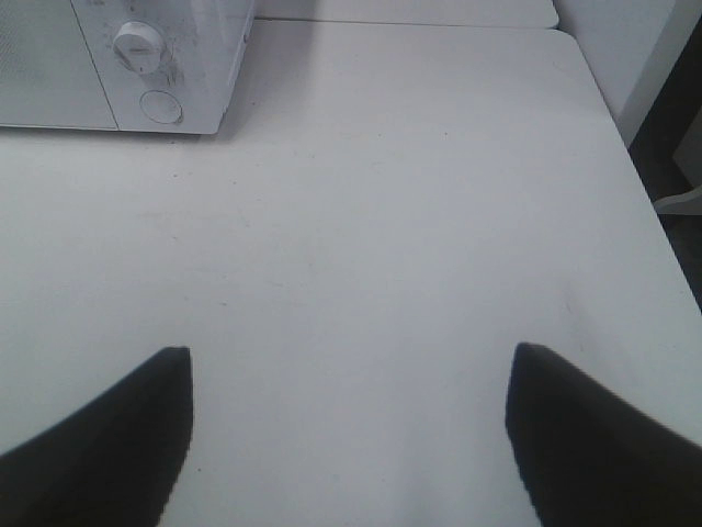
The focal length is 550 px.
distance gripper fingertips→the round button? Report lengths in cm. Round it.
43
